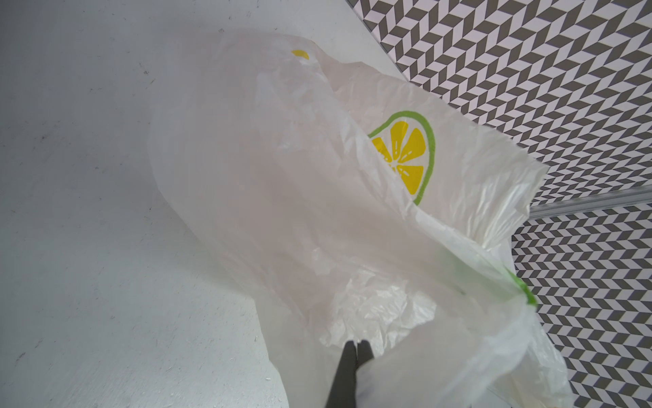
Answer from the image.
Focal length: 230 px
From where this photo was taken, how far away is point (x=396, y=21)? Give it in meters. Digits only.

0.432

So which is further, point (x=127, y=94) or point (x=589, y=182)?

point (x=589, y=182)

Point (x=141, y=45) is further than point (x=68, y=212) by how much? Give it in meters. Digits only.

0.047

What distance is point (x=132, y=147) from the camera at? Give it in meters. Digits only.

0.201

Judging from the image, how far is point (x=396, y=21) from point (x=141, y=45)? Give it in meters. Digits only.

0.416

